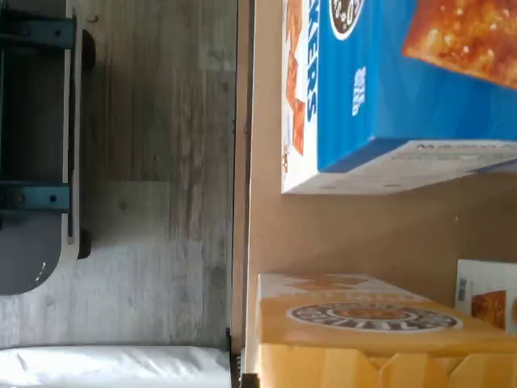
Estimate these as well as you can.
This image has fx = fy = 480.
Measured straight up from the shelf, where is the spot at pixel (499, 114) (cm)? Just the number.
21.4
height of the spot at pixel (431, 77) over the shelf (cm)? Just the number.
21.2
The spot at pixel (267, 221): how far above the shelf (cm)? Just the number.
0.0
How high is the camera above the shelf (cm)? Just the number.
33.0
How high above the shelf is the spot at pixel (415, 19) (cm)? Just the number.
21.2
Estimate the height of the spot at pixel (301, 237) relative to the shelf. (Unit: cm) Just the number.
0.0
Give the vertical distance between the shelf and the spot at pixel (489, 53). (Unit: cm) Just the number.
21.5
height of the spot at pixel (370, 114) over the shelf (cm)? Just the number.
20.4
